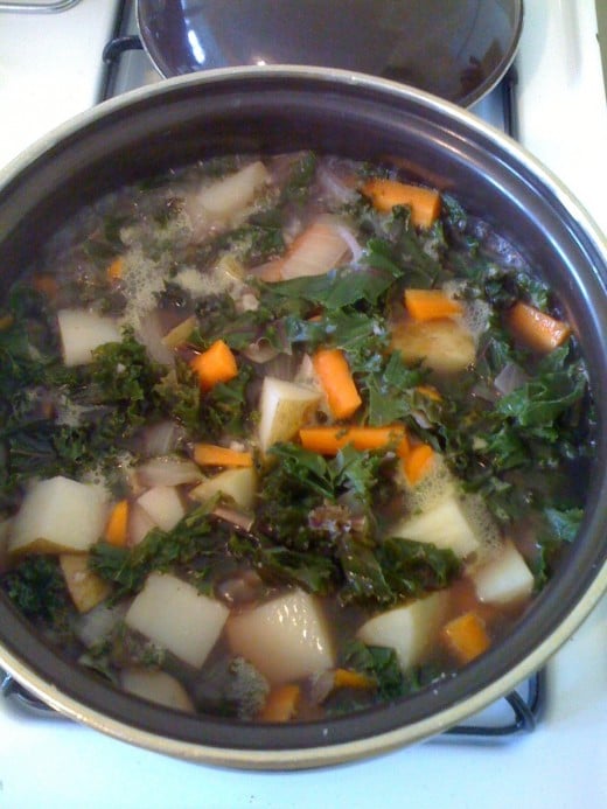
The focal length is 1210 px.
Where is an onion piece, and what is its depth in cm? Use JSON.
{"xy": [315, 251], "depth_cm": 55.7}
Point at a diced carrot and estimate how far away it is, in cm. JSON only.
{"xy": [354, 438], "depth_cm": 50.6}
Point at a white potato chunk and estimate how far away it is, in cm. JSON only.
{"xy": [284, 637], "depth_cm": 47.4}
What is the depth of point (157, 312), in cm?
54.3
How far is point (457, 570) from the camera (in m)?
0.49
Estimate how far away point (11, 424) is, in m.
0.50
